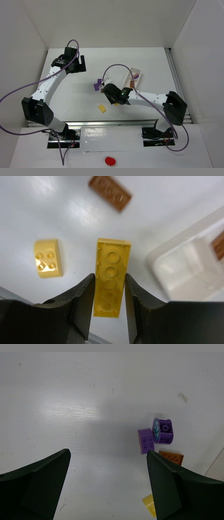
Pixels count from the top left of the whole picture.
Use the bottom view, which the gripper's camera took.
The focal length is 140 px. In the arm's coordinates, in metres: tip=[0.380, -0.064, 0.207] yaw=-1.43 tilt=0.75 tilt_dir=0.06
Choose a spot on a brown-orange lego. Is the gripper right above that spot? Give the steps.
Brown-orange lego: pixel (171, 456)
Spot straight below the gripper: (103, 433)
Gap right in the image: about 0.174 m
Gap up in the image: about -0.059 m
Image right, in the arm's axes = (cos(yaw), sin(yaw)) = (cos(-1.43), sin(-1.43)) = (0.140, -0.990)
Image up, in the arm's axes = (-sin(yaw), cos(yaw)) = (0.990, 0.140)
Move = gap right * image right + gap up * image up = 0.174 * (0.140, -0.990) + (-0.059) * (0.990, 0.140) = (-0.034, -0.181) m
New position = tip + move = (0.380, -0.064) + (-0.034, -0.181) = (0.346, -0.245) m
Length of the move = sqrt((-0.034)^2 + (-0.181)^2) = 0.184 m
Lined up (within 0.02 m)? 0.184 >= 0.02, so no
